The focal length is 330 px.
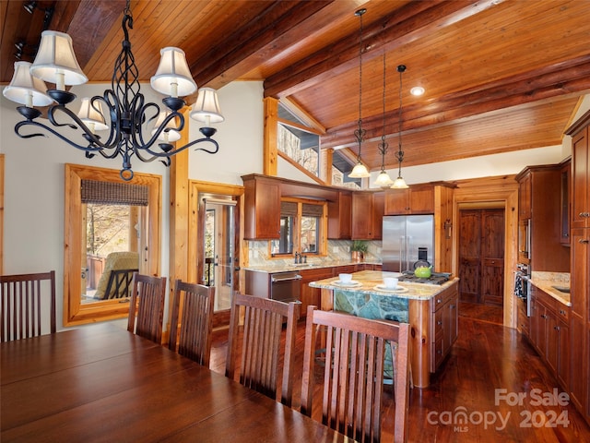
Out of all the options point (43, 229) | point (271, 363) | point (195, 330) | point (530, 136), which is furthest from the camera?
point (530, 136)

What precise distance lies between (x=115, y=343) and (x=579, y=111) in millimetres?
5888

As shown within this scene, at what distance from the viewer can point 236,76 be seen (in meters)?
3.42

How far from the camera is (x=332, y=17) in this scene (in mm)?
2498

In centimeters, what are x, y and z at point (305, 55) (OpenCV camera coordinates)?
(14, -224, 445)

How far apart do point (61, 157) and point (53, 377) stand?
2502mm

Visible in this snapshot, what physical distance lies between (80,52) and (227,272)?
3100 mm

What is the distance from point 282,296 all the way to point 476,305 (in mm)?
4307

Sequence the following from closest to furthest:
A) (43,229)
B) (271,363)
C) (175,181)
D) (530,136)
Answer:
(271,363), (43,229), (175,181), (530,136)

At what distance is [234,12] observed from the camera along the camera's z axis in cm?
297

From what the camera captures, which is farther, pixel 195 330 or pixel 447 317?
pixel 447 317

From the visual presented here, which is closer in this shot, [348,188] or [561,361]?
[561,361]

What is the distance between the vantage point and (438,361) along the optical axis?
322cm

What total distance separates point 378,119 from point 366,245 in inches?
98.4

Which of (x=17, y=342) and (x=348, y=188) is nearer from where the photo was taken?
(x=17, y=342)

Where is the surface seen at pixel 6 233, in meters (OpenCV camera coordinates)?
(-2.59, 0.10, 2.96)

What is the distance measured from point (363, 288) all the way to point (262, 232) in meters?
2.11

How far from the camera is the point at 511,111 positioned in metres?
4.86

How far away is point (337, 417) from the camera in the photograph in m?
1.29

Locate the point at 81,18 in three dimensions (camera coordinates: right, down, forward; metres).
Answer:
(-1.35, -1.28, 2.08)

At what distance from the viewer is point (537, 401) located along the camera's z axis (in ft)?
9.04

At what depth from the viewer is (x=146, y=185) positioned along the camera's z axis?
391cm

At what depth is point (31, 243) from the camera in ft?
10.2
